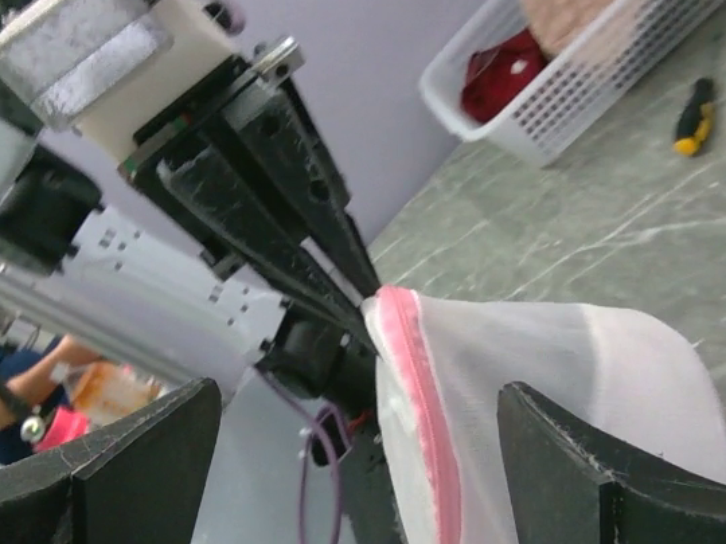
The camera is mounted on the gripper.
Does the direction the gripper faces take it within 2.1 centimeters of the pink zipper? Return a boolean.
False

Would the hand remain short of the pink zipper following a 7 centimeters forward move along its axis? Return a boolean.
False

